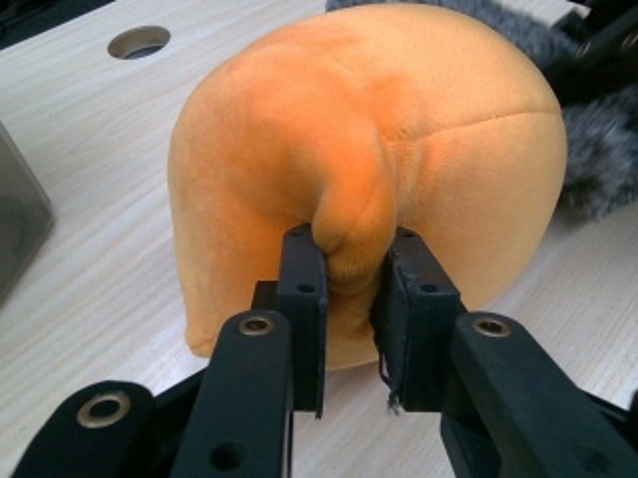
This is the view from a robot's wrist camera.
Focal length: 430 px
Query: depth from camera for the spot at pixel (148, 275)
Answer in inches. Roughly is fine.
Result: About 8 inches.
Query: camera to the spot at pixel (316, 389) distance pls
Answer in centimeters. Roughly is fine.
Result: Looks like 8 centimeters.
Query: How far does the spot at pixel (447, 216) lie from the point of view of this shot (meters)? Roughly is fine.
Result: It's about 0.10 meters away.
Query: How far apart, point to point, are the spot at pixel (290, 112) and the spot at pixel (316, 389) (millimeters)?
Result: Estimated: 52 millimeters.
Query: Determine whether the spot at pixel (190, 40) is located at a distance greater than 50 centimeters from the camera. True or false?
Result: False.
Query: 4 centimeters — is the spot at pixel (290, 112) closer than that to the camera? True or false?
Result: False.
